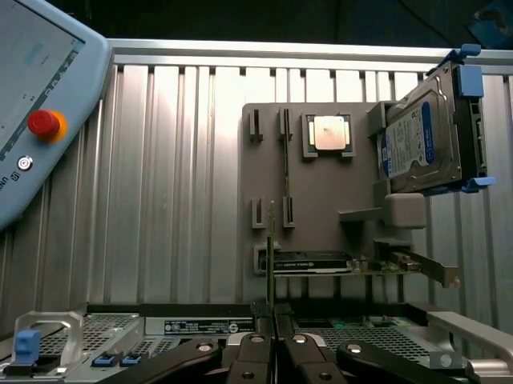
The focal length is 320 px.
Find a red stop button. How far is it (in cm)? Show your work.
Pixel: (43, 123)
Endpoints: (34, 134), (53, 114)
Apparent size = sqrt((53 - 34)^2 + (134 - 114)^2) = 28 px
True size ≈ 2.9 cm
Distance from the camera = focal length * true size / apparent size = 320 * 2.9 / 28 = 33.1 cm
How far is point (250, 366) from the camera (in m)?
0.090
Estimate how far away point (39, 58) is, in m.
0.367
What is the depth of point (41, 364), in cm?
23.3
